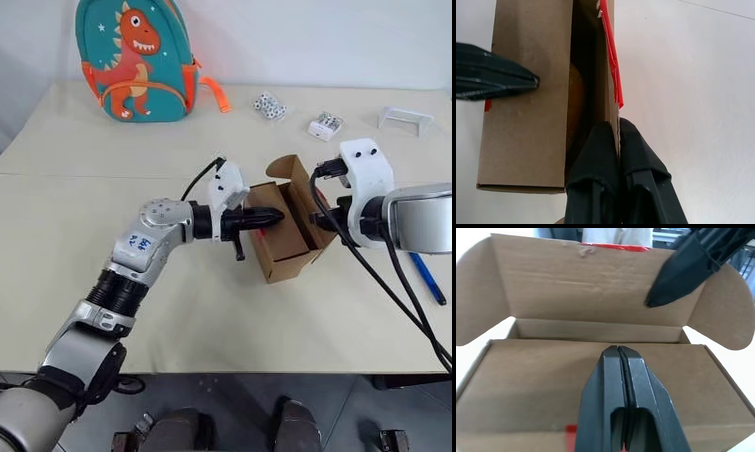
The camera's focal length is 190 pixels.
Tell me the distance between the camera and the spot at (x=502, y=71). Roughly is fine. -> 10 centimetres
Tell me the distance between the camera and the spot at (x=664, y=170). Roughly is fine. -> 6 centimetres
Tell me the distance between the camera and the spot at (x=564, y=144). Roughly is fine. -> 10 centimetres
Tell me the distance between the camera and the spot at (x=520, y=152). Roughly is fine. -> 9 centimetres
